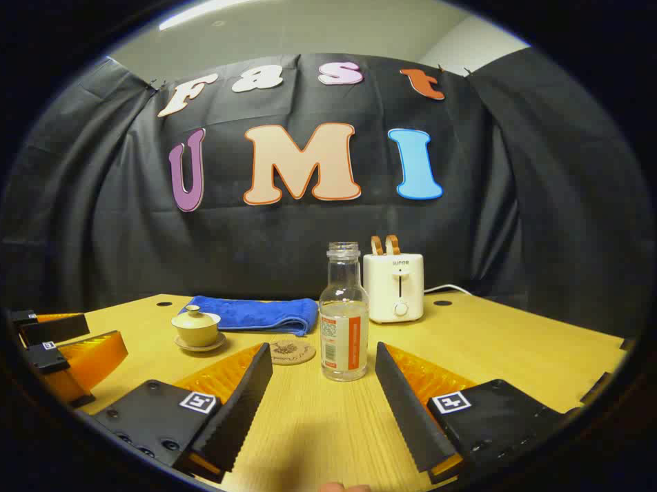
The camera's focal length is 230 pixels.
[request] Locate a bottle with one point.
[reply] column 344, row 322
